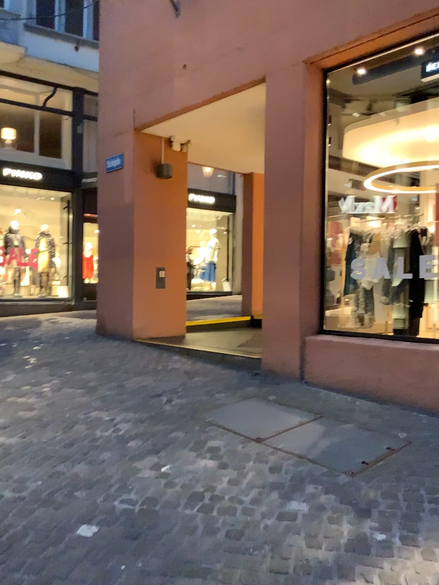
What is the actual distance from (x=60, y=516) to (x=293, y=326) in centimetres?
291

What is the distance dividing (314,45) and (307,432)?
3.44 metres

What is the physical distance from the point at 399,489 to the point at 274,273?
261cm

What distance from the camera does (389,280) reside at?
4.74 metres

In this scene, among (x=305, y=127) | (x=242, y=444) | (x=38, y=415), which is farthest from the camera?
(x=305, y=127)

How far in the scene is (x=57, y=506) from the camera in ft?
8.38

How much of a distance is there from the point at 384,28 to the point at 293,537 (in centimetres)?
393

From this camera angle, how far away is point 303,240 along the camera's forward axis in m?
4.79

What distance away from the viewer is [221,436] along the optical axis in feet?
11.3

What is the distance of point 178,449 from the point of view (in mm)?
3248

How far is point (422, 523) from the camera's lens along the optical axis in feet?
7.66

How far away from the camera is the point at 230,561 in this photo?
207 centimetres

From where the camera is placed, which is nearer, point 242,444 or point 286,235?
point 242,444

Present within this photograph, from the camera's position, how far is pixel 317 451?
3.17m

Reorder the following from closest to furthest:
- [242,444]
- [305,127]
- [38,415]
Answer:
1. [242,444]
2. [38,415]
3. [305,127]

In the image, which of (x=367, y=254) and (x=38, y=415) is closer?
(x=38, y=415)

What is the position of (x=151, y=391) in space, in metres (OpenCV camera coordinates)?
(-0.60, 0.87, 4.50)

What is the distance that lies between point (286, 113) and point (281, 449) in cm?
326

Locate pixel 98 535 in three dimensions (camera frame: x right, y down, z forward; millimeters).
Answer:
(-537, 1082, 2283)

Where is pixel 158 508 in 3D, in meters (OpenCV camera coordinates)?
(-0.30, 1.06, 2.50)

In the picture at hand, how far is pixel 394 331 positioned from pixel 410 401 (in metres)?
0.95

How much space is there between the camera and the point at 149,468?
9.75 feet

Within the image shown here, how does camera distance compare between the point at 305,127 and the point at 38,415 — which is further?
the point at 305,127
